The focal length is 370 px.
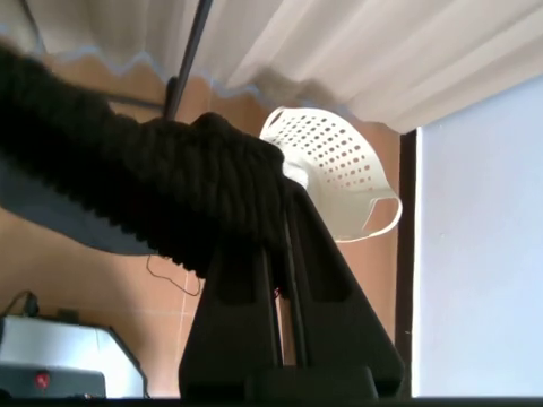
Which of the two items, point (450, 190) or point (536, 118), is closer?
point (536, 118)

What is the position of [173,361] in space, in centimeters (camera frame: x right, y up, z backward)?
(-31.0, -50.1, -114.3)

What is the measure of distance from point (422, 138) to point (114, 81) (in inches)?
45.41

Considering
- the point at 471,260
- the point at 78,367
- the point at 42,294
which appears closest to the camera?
the point at 78,367

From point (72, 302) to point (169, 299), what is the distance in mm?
288

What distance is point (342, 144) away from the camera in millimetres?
1186

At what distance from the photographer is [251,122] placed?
4.496 feet

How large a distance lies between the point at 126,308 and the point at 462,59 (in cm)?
122.2

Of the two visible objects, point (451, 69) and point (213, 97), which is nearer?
point (451, 69)

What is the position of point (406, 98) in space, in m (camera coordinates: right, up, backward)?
(0.470, 0.366, -1.326)

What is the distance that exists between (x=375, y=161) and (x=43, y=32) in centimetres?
102.4

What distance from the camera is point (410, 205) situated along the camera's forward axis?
148.1 cm

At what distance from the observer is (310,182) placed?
4.522ft

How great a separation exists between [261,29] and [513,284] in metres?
0.973

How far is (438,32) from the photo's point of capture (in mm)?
955

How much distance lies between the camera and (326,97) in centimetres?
135.2

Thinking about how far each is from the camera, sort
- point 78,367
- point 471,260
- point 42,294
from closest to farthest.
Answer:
point 78,367
point 42,294
point 471,260

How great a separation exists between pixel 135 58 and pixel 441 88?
1017 mm

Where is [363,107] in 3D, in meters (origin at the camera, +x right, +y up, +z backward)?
(0.347, 0.363, -1.429)

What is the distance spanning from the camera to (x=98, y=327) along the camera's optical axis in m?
0.875

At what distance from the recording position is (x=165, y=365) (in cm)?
113.4

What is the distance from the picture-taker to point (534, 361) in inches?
39.31
